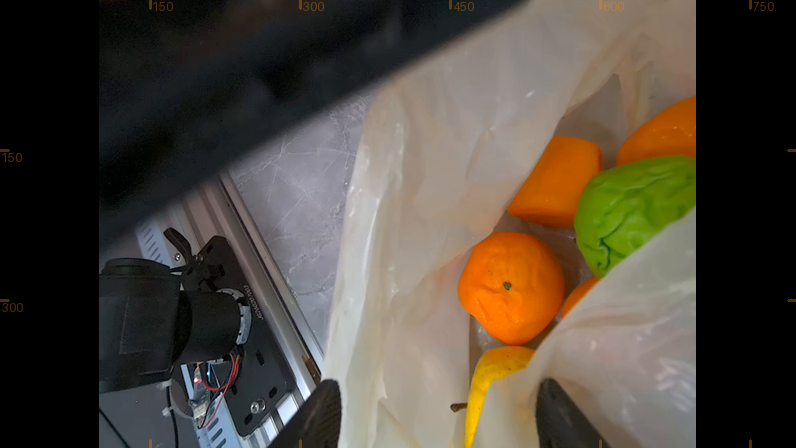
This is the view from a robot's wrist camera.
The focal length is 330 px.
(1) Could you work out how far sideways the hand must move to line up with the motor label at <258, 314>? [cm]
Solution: 19.1 cm left.
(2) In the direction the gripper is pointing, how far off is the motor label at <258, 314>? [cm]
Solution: 19.9 cm.
